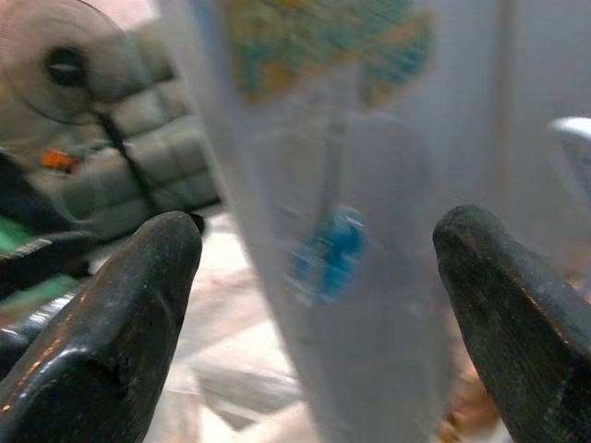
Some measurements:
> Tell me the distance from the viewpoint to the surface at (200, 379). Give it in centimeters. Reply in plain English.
The surface at (200, 379) appears at a camera distance of 101.5 centimeters.
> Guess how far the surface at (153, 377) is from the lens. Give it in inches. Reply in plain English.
In this image, the depth of the surface at (153, 377) is roughly 2.7 inches.
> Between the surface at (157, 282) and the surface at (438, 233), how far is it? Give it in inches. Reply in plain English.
As the crow flies, the surface at (438, 233) to the surface at (157, 282) is 2.7 inches.
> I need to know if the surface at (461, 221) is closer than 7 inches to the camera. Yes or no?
yes
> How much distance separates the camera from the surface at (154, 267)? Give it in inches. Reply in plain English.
The camera sees the surface at (154, 267) at a depth of 2.9 inches.
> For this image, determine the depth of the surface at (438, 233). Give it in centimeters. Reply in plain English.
From the viewpoint of this photo, the surface at (438, 233) is 9.5 centimeters away.
